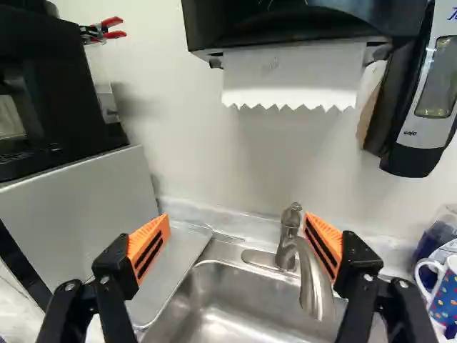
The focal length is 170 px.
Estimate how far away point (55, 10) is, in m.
0.321
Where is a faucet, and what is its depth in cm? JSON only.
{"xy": [316, 293], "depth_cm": 25.0}
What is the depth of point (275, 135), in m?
0.470
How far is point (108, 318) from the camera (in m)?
0.084
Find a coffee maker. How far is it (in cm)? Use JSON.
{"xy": [53, 124], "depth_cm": 35.2}
